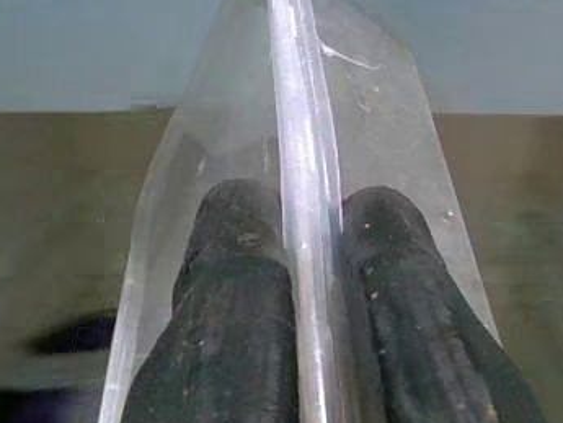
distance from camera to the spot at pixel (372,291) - 6.9 cm
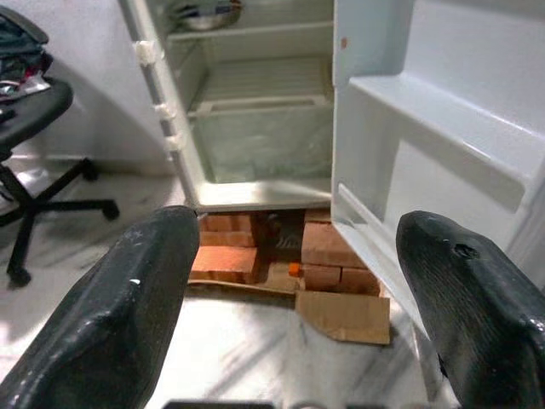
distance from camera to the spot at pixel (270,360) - 82.0 cm
